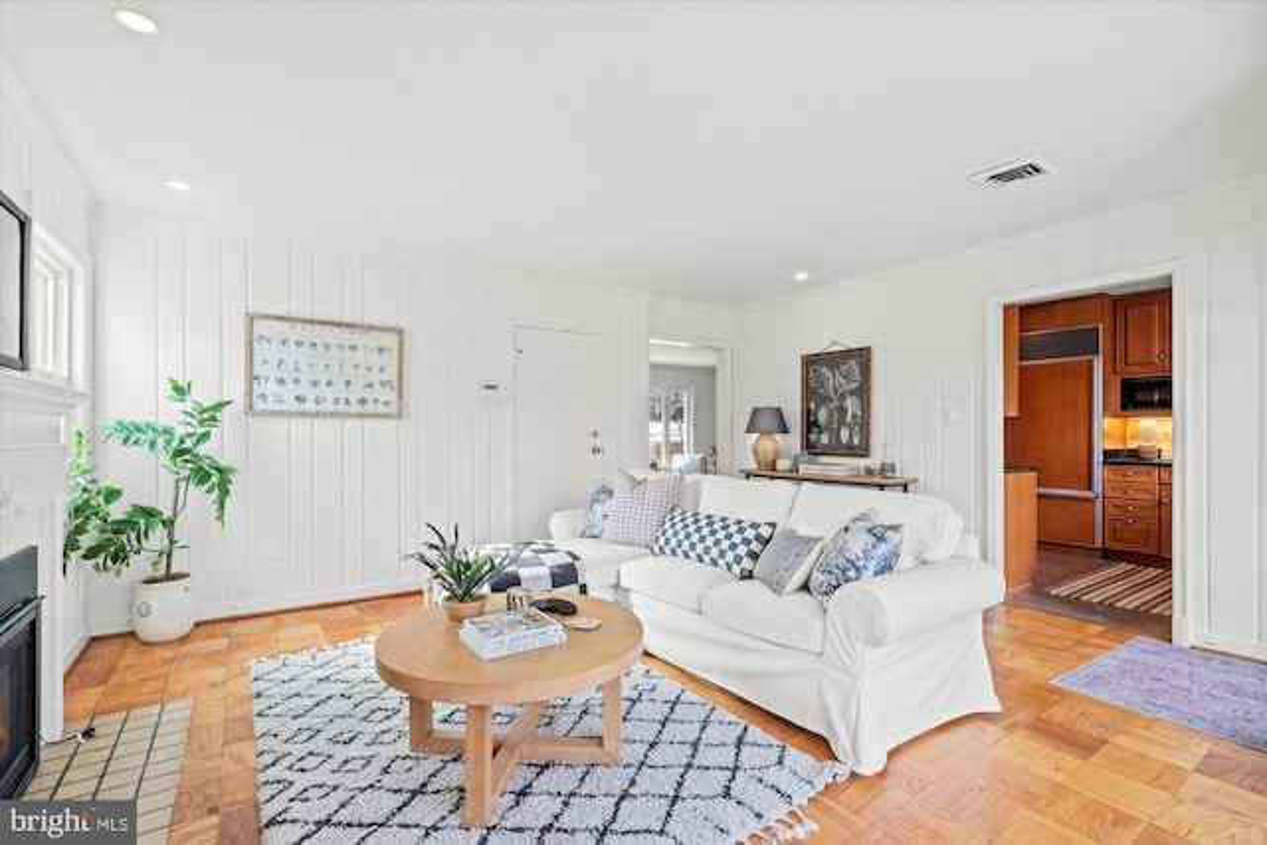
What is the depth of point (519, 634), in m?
1.97
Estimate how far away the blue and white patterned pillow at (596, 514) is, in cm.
389.3
